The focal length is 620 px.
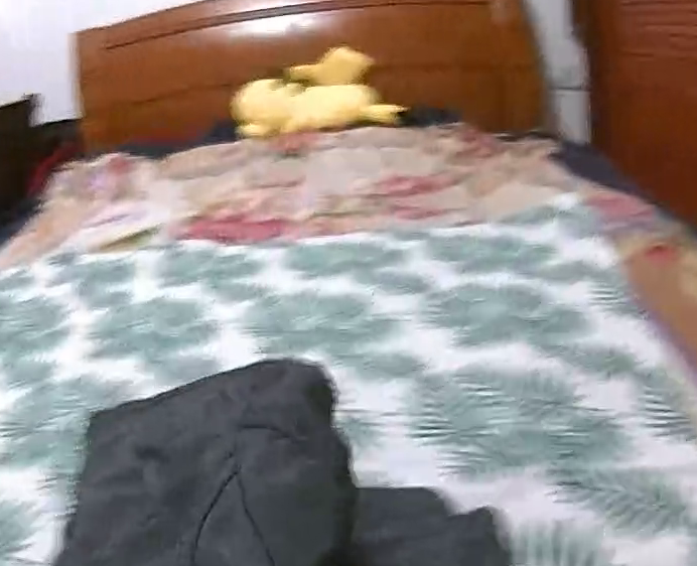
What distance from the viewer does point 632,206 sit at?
86.7 cm

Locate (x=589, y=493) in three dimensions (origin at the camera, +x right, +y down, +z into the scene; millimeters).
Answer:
(171, 134, 388)

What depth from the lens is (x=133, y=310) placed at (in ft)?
2.55

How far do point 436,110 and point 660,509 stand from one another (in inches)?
58.53

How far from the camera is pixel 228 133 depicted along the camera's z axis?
5.652 feet

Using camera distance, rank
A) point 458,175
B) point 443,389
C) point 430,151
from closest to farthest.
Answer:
point 443,389 < point 458,175 < point 430,151

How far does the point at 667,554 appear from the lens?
0.32m

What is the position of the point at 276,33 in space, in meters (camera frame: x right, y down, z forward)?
(-0.191, -0.787, 1.816)

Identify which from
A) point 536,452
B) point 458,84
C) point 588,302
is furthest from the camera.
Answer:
point 458,84

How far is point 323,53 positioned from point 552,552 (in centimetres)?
171.7

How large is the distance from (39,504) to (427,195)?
939 mm

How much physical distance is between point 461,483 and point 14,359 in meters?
0.56

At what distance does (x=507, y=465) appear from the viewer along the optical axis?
42.6cm

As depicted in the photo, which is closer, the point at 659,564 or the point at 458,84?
the point at 659,564

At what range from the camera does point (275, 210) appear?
1.22 m

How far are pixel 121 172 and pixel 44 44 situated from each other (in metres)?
0.75

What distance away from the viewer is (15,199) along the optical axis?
149.5 centimetres

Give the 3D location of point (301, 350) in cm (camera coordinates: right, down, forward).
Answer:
(-4.8, 6.9, 63.0)

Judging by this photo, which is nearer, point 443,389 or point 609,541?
point 609,541

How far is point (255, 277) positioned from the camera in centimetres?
84.6

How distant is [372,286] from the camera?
0.77 meters

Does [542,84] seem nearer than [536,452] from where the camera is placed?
No

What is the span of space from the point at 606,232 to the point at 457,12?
127.5 cm
